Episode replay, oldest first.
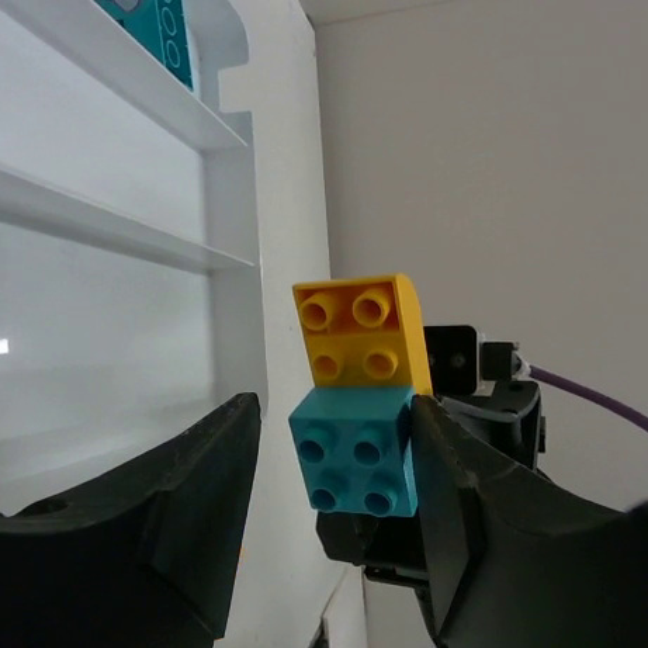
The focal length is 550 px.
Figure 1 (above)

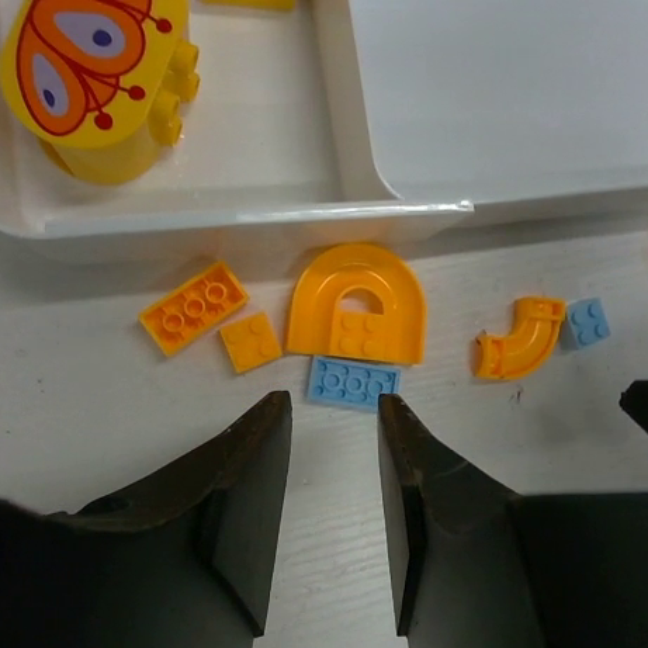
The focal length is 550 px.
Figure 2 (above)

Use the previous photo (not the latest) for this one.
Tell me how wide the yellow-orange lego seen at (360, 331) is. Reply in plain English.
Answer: It measures about 3.5cm.
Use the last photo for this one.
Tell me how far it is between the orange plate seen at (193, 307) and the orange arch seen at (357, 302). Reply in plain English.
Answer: It comes to 5.5cm.
